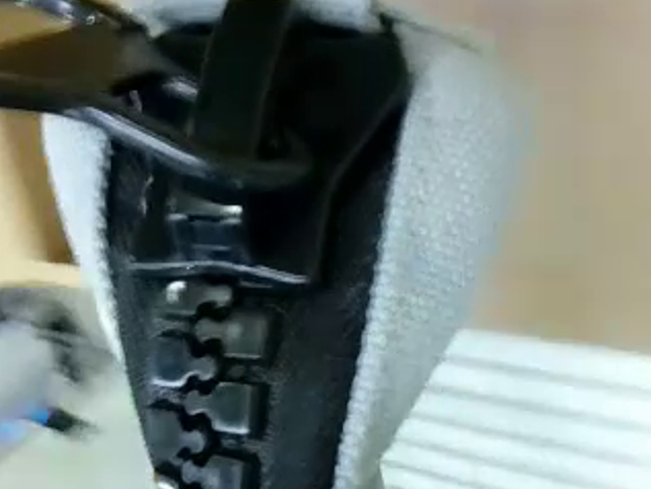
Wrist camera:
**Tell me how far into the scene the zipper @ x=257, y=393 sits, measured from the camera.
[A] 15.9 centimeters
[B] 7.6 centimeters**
B

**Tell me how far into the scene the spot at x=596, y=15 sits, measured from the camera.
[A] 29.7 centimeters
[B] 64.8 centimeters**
A

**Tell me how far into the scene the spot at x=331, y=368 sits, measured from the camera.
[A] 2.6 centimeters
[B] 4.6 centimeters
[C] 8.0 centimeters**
C

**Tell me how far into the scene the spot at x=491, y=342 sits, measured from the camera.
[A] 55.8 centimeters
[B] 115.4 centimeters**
A

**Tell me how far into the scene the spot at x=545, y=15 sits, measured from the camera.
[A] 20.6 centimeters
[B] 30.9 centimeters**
B

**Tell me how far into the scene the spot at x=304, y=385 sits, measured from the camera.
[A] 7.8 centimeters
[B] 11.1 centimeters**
A

